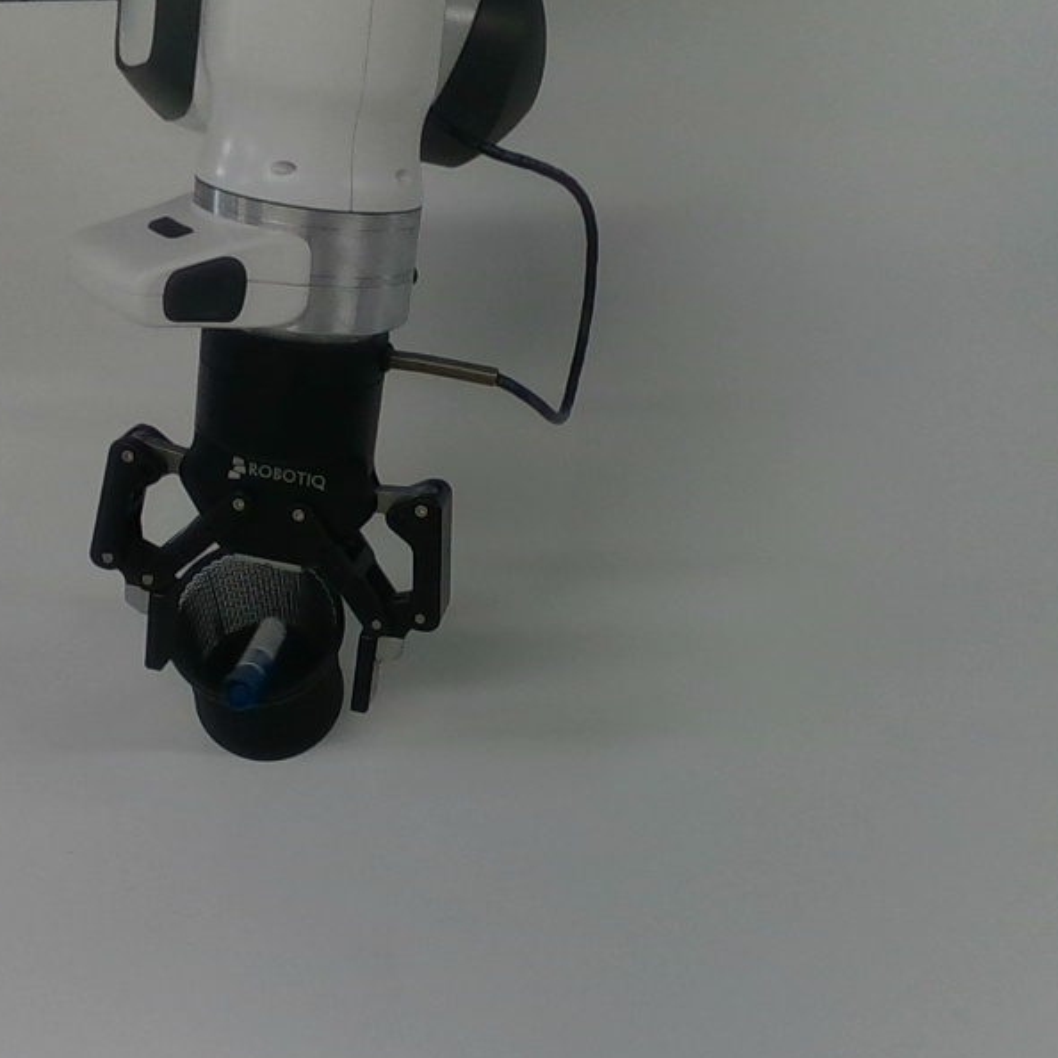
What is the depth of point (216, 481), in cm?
65.3
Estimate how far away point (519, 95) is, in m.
0.687
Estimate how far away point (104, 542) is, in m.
0.670
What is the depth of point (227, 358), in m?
0.612
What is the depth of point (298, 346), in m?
0.612
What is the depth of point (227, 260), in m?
0.568
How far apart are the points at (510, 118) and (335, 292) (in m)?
0.161
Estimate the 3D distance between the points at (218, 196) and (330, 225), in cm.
4.5
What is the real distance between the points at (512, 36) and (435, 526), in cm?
21.1
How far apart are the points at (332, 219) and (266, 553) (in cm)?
14.9
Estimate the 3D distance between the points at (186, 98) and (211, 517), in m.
0.165
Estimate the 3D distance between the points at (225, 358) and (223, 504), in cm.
6.5
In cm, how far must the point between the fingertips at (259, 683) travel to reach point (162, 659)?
4.3
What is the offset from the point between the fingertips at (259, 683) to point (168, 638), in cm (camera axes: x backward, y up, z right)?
-0.2, 1.9, -4.0
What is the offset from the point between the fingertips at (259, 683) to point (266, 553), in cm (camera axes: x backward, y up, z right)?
3.4, 5.6, 0.7
